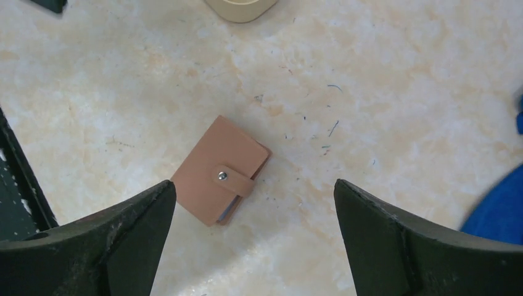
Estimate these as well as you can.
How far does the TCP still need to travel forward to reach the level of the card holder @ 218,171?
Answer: 8.7 cm.
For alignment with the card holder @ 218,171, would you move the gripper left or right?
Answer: Left.
